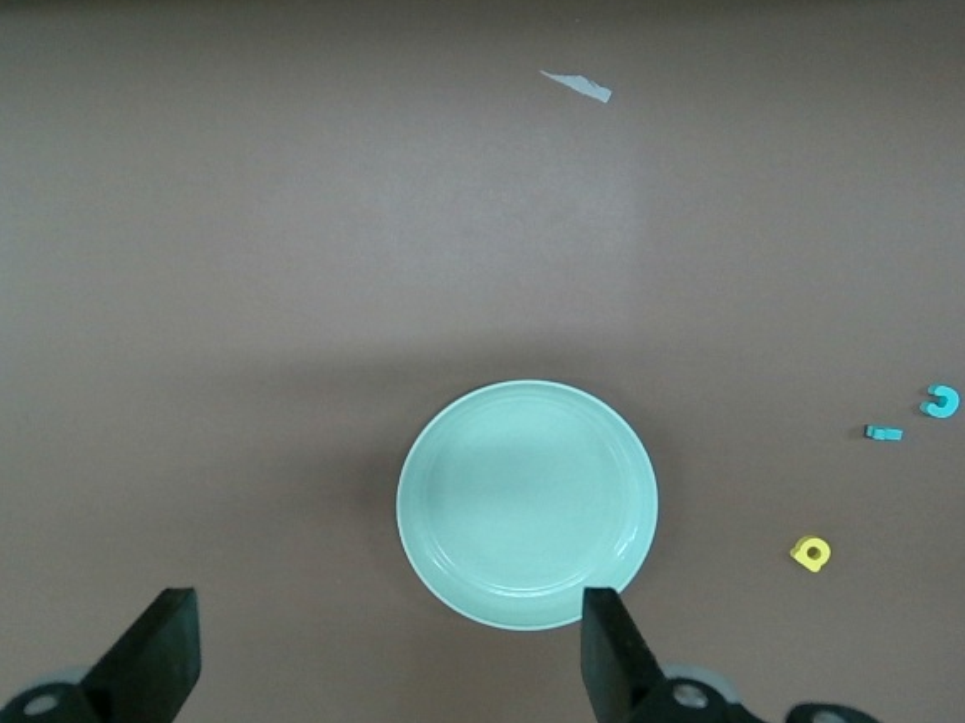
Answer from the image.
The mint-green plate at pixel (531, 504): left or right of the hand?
Right.
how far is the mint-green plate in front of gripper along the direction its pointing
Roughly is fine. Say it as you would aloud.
Fourteen inches.
